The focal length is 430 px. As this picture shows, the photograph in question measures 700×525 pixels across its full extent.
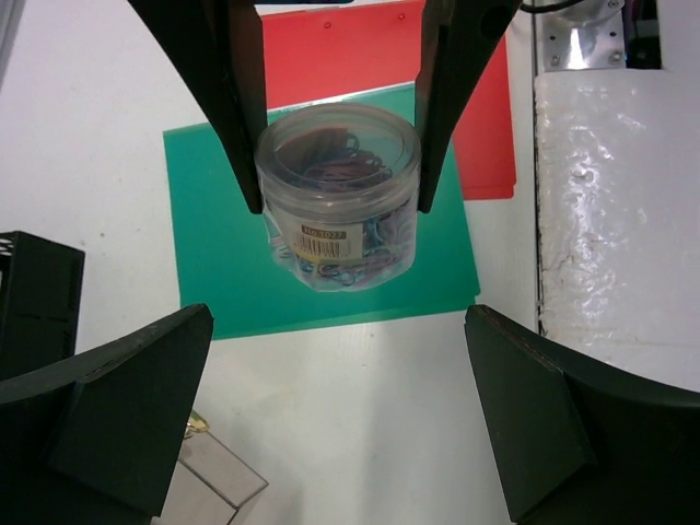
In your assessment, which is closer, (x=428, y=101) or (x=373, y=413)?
(x=428, y=101)

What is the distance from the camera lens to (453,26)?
0.112 m

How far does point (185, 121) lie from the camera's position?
0.519 meters

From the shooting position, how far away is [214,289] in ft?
1.500

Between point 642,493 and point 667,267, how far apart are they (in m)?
0.416

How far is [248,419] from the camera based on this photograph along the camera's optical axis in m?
0.429

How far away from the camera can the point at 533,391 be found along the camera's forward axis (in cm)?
9.5

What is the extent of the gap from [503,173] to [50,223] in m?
0.535

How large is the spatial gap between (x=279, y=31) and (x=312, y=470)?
0.489 m

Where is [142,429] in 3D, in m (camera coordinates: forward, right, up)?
(0.105, -0.052, -0.040)

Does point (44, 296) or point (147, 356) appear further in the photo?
point (44, 296)

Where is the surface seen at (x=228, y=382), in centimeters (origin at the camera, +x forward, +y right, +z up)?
(44.0, -12.9, -11.8)

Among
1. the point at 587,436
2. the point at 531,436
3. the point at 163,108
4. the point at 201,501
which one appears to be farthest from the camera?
the point at 163,108

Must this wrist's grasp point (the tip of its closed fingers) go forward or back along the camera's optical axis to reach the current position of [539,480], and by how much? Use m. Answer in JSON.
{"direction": "back", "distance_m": 0.058}

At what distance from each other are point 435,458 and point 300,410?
0.137 m

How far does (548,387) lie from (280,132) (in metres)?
0.123

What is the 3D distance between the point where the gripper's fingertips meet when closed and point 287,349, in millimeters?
302

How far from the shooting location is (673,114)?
0.425 m

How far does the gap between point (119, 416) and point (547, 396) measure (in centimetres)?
9.3

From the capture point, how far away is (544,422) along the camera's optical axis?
0.293 feet

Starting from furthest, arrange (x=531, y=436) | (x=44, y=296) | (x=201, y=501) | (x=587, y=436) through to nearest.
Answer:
(x=44, y=296)
(x=201, y=501)
(x=531, y=436)
(x=587, y=436)

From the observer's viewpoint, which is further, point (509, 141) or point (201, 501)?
point (509, 141)

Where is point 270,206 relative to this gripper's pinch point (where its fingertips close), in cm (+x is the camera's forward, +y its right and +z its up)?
(0.3, -2.3, 3.9)

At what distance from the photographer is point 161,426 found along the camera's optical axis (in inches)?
4.51

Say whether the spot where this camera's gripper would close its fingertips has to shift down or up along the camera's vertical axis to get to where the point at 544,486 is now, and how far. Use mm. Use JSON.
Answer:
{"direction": "down", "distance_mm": 30}

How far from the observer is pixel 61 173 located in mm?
534

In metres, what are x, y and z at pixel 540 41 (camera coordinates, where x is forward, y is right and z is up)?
(0.462, 0.205, 0.248)
